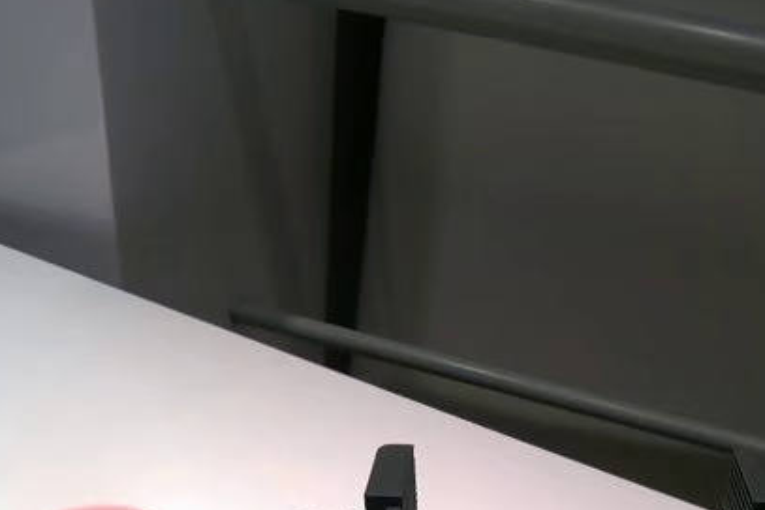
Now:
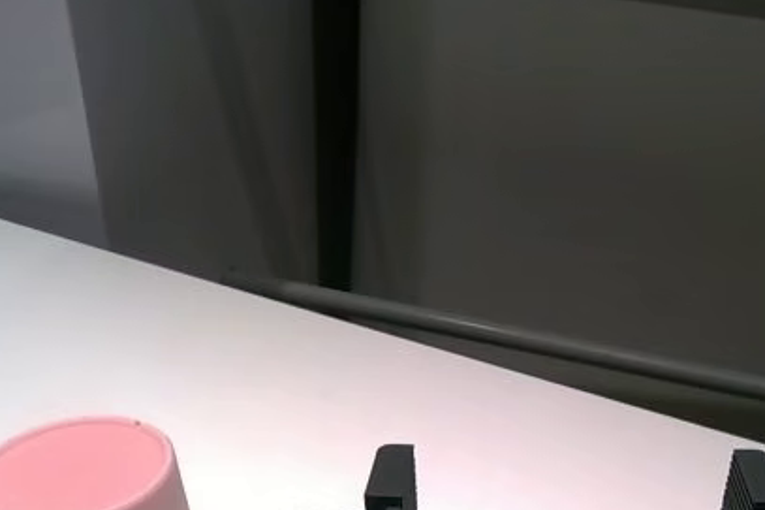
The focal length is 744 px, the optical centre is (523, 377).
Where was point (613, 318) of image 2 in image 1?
[612, 364]
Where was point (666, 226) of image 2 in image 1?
[669, 278]
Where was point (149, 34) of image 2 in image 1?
[171, 73]
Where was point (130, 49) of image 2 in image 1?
[151, 88]
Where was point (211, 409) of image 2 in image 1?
[212, 466]
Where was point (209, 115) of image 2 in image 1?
[224, 150]
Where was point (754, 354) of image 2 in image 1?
[750, 408]
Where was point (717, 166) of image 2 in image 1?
[722, 223]
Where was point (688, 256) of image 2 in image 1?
[690, 309]
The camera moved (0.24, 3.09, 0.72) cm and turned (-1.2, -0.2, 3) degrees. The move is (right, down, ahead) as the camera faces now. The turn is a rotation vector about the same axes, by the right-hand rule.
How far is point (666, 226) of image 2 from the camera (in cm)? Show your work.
In image 1: (669, 278)
Lens distortion: small
Corrected for the turn = (669, 278) rotated by (1.2, 0.2, -3) degrees = (666, 254)
Disparity in y = 254 - 226 = 28 px
Pixels from centre = 254 - 377 = -123 px
Depth = (focal length * move down - pixels from centre * move ahead) / disparity = (744 * 3.09 - (-123) * 0.72) / 28 = (2298.96 - (-88.56)) / 28 = 2387.52 / 28 = 85.3 cm
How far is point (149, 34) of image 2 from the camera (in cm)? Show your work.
In image 1: (171, 73)
Lens distortion: small
Corrected for the turn = (171, 73) rotated by (1.2, 0.2, -3) degrees = (155, 74)
Disparity in y = 74 - 34 = 40 px
Pixels from centre = 74 - 377 = -303 px
Depth = (focal length * move down - pixels from centre * move ahead) / disparity = (744 * 3.09 - (-303) * 0.72) / 40 = (2298.96 - (-218.16)) / 40 = 2517.12 / 40 = 62.9 cm
